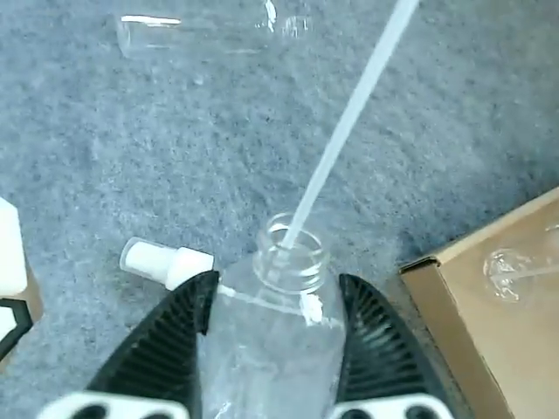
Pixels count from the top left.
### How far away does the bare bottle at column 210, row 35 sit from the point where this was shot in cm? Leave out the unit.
24.8

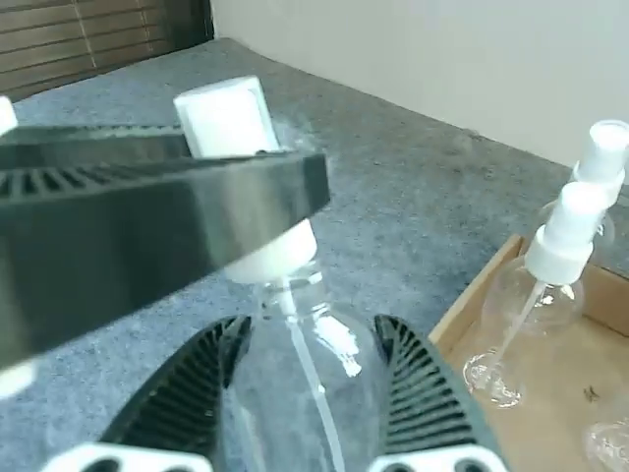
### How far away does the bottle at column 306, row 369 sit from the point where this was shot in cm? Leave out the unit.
10.4

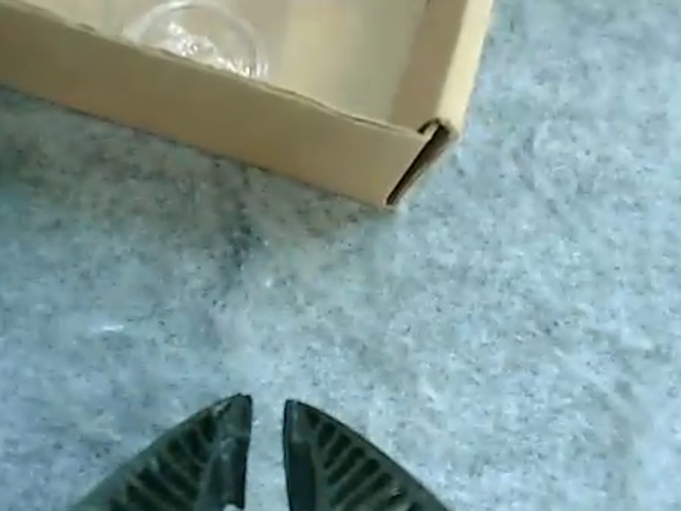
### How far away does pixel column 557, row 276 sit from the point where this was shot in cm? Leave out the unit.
17.3

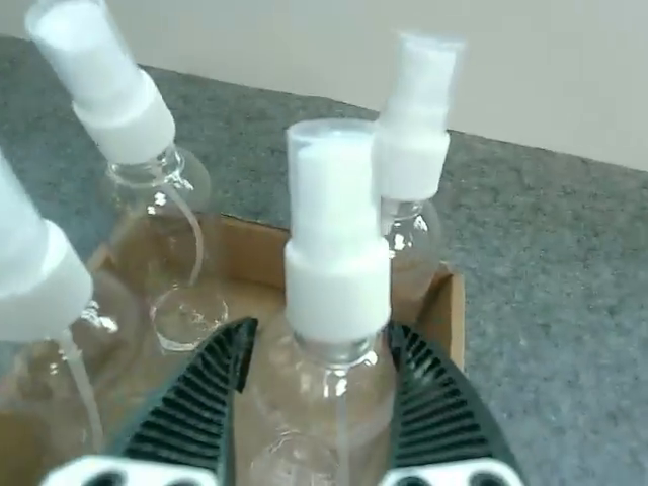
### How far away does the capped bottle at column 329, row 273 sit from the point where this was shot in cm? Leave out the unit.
8.8

